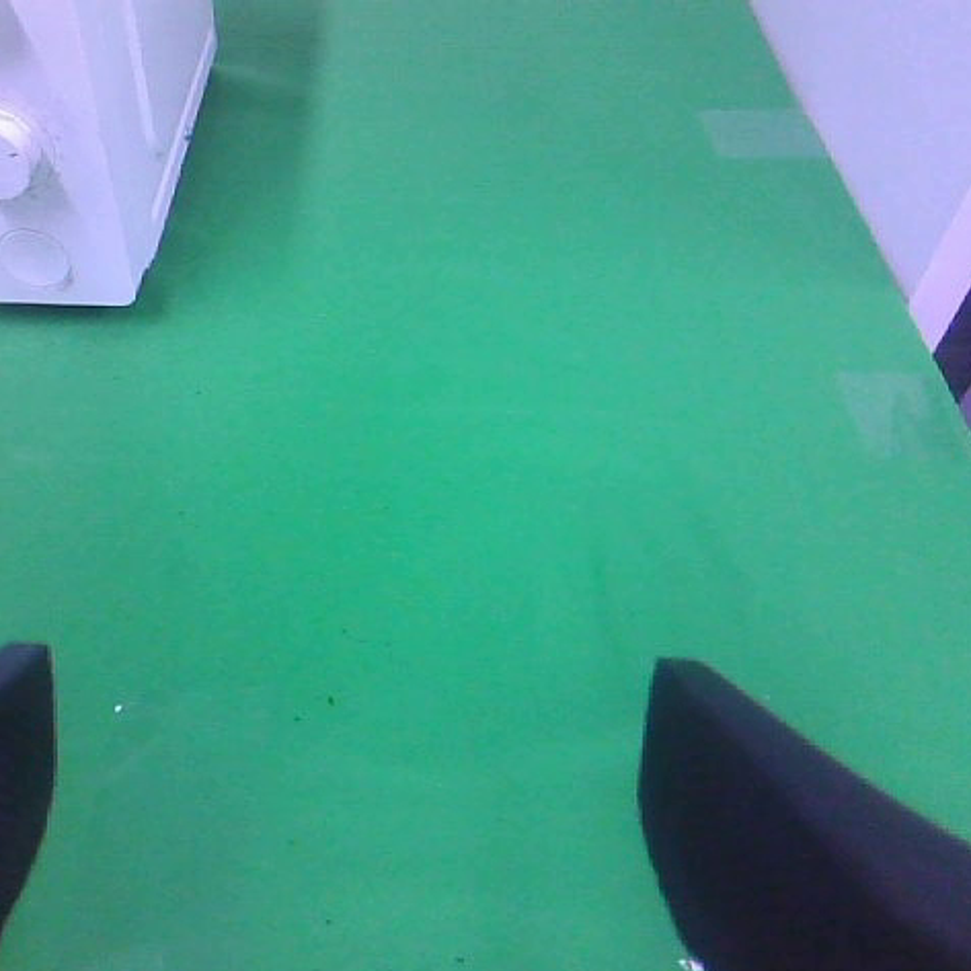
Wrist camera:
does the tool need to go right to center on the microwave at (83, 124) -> no
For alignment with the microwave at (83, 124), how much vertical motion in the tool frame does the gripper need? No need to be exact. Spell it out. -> up five centimetres
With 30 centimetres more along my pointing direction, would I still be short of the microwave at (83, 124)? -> yes
